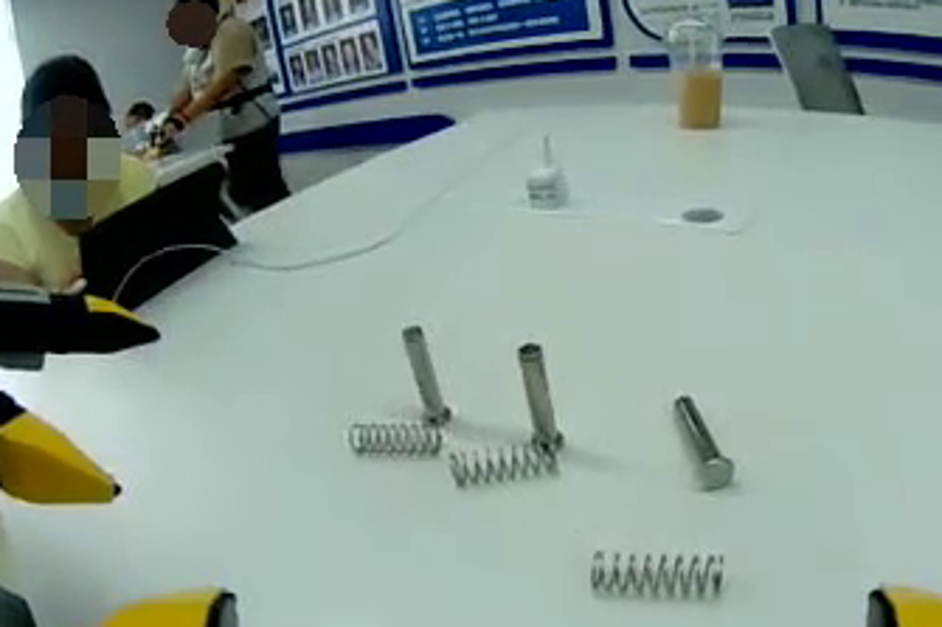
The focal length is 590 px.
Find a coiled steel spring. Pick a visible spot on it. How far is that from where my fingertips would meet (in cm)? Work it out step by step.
Where the fingertips would meet: pixel (573, 591), depth ≈ 12.5 cm
Coiled steel spring: pixel (479, 468), depth ≈ 28.3 cm
Ahead = object depth − fingertip depth = 28.3 − 12.5 = 15.8 cm
Right of the fingertips ≈ -4.2 cm
Down from the fingertips ≈ 1.0 cm
Straight-line distance = √(ahead² + right² + down²) = √(15.8² + (-4.2)² + 1.0²) = 16.4 cm
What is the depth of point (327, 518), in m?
0.268
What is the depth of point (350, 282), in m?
0.533
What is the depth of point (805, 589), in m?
0.199
